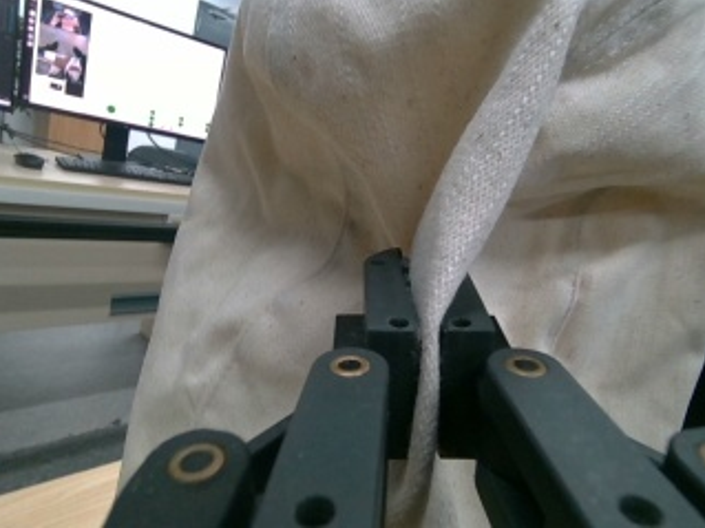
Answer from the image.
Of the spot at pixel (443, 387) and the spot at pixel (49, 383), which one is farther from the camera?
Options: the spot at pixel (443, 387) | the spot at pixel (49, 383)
the spot at pixel (49, 383)
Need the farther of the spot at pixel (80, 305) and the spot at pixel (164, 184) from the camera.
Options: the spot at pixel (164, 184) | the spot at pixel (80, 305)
the spot at pixel (164, 184)
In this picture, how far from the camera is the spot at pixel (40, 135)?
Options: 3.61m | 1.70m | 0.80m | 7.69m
1.70m
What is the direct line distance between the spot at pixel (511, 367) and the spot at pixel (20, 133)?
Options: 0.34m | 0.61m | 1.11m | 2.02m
2.02m
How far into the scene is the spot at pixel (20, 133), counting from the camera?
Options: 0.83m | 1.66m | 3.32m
1.66m
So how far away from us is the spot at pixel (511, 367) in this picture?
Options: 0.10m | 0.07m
0.07m
